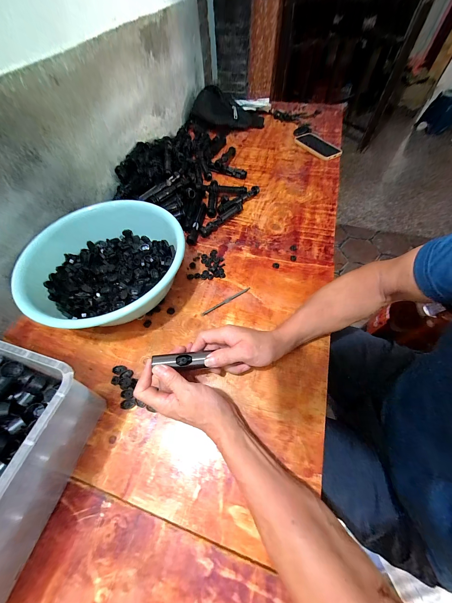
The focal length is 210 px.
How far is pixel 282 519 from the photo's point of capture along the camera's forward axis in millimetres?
227

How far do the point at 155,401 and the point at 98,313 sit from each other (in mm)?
239

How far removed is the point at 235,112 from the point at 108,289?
2.655 feet

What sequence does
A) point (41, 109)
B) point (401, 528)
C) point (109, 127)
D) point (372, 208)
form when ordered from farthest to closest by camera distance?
point (372, 208), point (109, 127), point (41, 109), point (401, 528)

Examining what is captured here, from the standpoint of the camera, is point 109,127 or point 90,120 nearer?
point 90,120

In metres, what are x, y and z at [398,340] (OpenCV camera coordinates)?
(0.620, 0.139, 0.759)

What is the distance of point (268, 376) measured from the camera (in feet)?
1.17

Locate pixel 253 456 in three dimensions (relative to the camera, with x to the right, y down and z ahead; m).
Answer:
(0.033, 0.190, 0.260)

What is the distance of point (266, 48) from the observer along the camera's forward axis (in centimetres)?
150.3

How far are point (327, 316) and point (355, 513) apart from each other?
0.30m

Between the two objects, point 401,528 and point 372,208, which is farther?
point 372,208

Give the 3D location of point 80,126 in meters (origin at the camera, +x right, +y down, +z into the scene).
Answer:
(-0.325, -0.390, 0.472)

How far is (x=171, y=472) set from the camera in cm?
29.7

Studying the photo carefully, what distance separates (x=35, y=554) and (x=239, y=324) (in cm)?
40.5

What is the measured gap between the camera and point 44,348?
402 mm

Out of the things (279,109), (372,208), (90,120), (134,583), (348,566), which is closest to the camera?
(348,566)

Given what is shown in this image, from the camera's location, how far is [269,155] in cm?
71.7

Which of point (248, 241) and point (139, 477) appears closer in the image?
point (139, 477)

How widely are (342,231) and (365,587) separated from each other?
5.182 ft

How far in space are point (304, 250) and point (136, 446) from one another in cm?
50.5

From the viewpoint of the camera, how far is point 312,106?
0.91 meters

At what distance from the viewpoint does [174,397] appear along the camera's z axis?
0.908ft

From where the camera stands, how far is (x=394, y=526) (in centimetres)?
30.4
